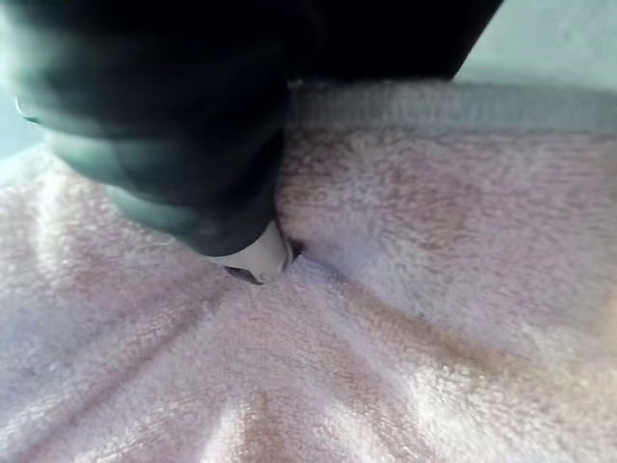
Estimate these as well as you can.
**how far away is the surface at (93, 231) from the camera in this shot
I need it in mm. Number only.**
98

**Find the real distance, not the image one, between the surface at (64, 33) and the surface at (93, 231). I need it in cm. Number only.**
8.6

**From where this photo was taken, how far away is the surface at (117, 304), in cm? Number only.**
10.7

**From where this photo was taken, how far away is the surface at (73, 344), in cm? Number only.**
11.1

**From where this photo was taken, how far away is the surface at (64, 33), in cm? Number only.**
2.7

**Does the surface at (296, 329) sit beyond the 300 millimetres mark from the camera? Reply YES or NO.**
NO

